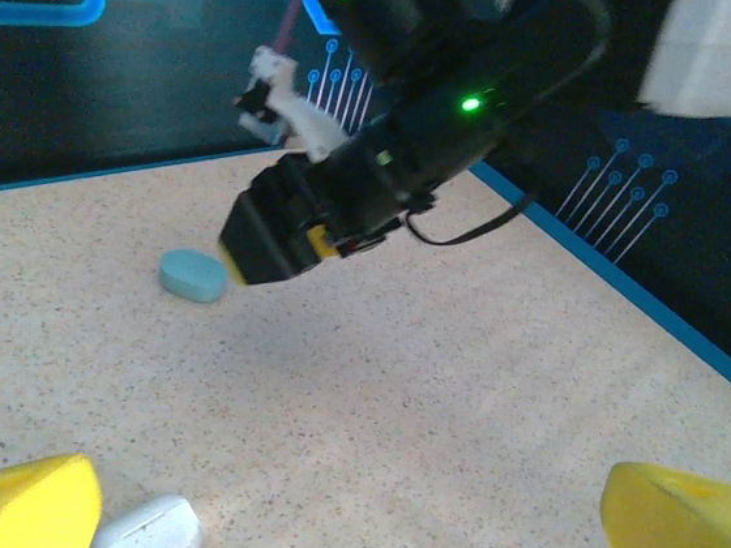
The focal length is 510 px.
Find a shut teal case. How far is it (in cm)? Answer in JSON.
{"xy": [191, 274], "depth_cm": 44.5}
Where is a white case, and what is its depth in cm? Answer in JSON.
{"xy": [148, 543], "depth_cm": 29.3}
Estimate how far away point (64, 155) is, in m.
0.534
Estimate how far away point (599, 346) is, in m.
0.569
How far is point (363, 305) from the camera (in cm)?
51.1
